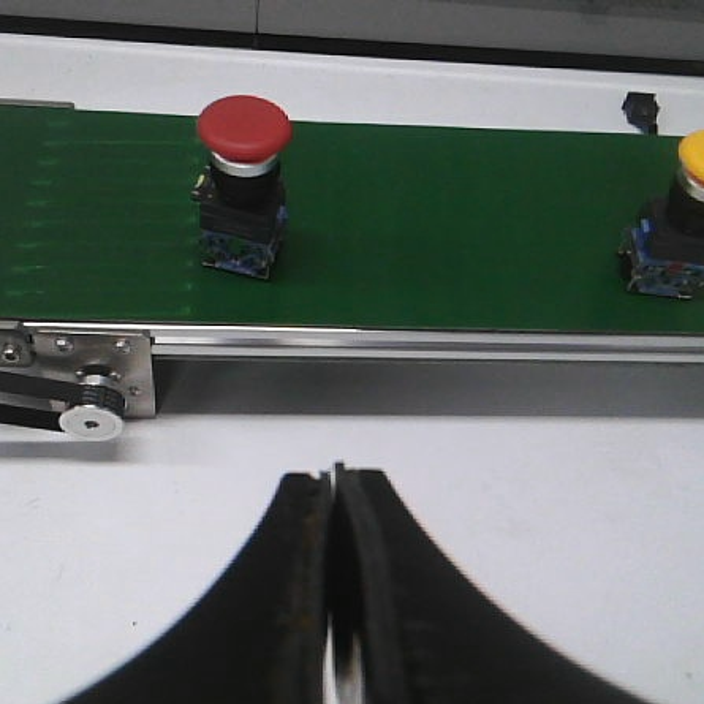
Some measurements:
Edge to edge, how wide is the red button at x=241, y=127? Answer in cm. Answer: 3.7 centimeters, roughly.
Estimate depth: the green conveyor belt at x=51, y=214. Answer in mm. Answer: That's 374 millimeters.
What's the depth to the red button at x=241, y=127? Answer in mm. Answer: Somewhere near 308 millimeters.
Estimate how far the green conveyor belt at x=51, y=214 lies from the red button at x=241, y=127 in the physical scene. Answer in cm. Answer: They're about 12.1 centimeters apart.
